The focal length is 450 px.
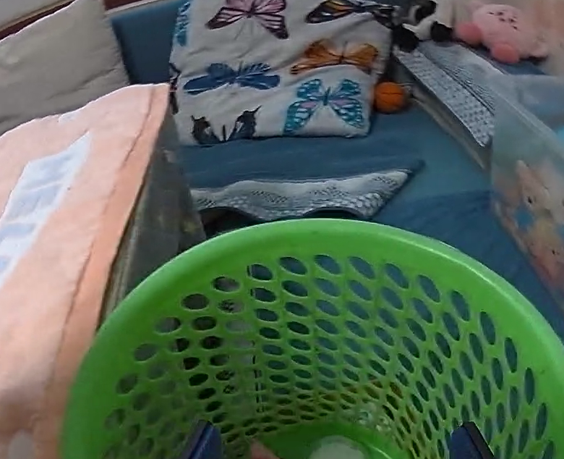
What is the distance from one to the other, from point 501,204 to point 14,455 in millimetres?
763

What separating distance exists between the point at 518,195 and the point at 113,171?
586 millimetres

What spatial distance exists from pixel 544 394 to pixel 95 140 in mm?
498

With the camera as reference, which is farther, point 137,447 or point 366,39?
point 366,39

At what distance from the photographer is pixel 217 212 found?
810 mm

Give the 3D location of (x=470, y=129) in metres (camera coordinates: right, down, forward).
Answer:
(0.375, -0.218, 0.843)

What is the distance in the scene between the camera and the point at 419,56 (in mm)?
1103

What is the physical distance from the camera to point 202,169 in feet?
3.341

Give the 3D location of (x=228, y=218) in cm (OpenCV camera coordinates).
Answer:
(-9.7, -2.2, 81.4)

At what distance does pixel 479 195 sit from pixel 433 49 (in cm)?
47.7

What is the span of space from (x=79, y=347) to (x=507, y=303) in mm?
255

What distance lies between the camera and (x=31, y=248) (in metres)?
0.336

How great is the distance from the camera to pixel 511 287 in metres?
0.237

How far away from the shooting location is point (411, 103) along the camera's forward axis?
1163 mm

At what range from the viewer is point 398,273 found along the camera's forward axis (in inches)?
11.25

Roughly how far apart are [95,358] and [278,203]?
2.164 feet

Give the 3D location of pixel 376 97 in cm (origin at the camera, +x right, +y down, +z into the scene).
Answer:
(23.7, -35.4, 112.4)

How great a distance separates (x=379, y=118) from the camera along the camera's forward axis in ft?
3.640

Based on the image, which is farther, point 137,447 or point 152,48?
point 152,48

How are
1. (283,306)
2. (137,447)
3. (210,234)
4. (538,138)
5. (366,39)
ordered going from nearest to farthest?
1. (137,447)
2. (283,306)
3. (538,138)
4. (210,234)
5. (366,39)

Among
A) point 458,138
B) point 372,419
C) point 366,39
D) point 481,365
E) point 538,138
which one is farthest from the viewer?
point 366,39

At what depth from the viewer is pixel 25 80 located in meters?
1.086

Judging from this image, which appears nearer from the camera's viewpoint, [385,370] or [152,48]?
[385,370]
